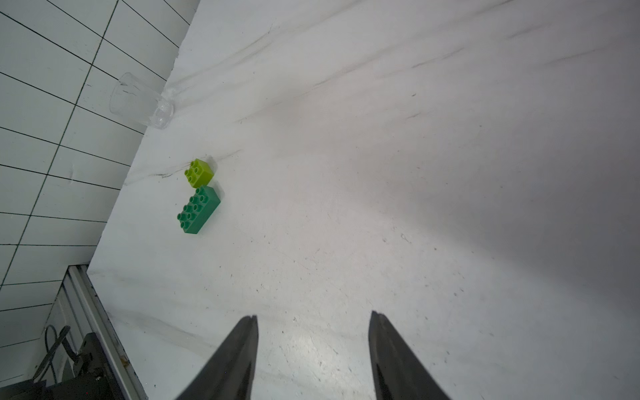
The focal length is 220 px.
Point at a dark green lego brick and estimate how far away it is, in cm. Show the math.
Location: (205, 200)
Opposite edges: (188, 202), (208, 217)
Size in pixels = sqrt((208 - 188)**2 + (217 - 202)**2) = 25 px
Real size ~ 3.6 cm
Depth = focal length * real size / size in pixels = 220 * 3.6 / 25 = 31.7 cm
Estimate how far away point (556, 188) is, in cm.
16.5
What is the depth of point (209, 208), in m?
0.327
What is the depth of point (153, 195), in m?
0.420
